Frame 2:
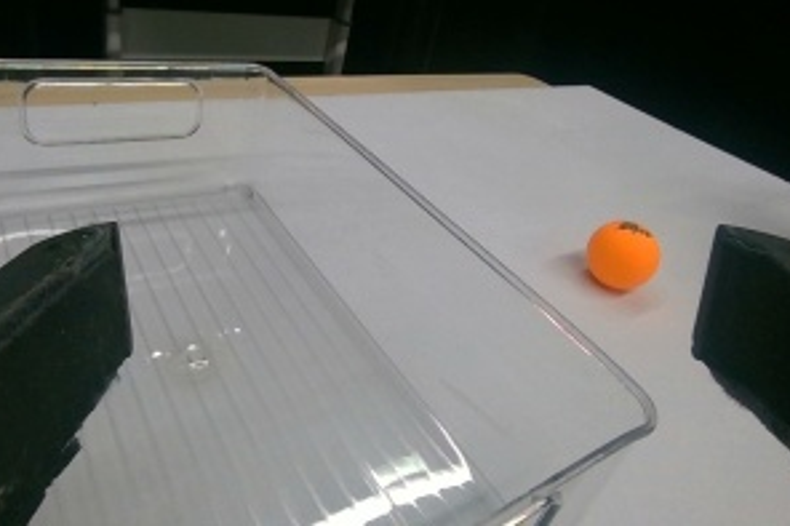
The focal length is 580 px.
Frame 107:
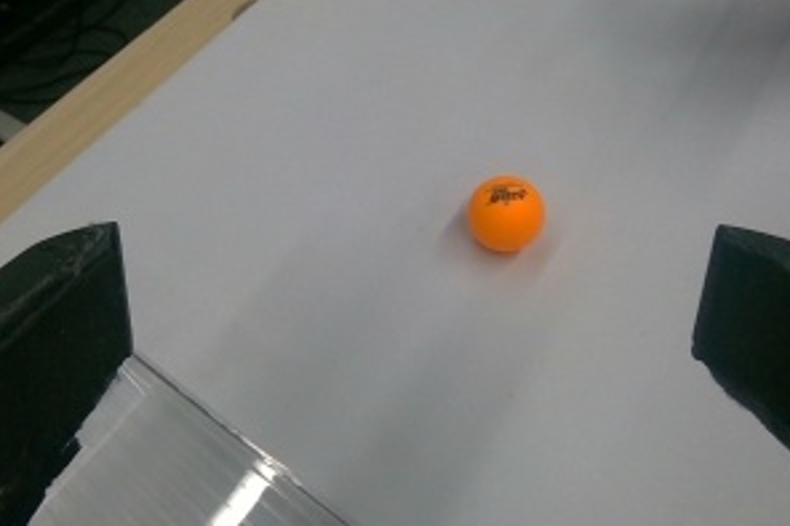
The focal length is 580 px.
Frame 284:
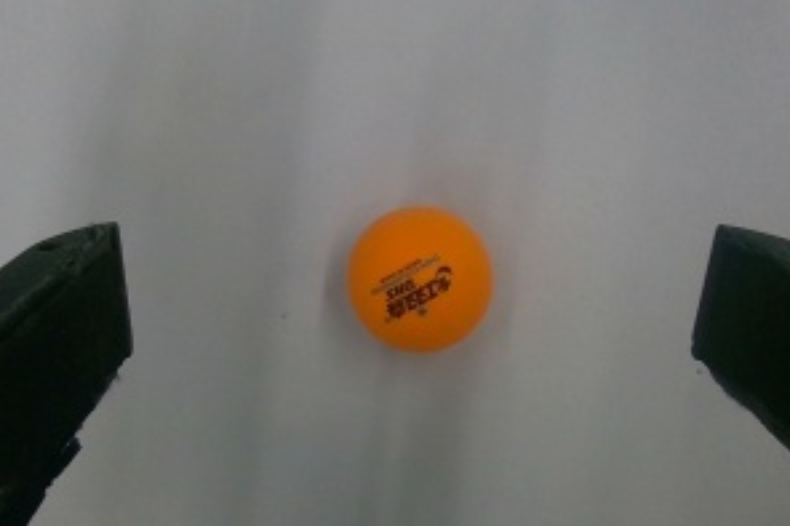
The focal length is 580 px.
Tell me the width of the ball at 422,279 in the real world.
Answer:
About 3.8 cm across.
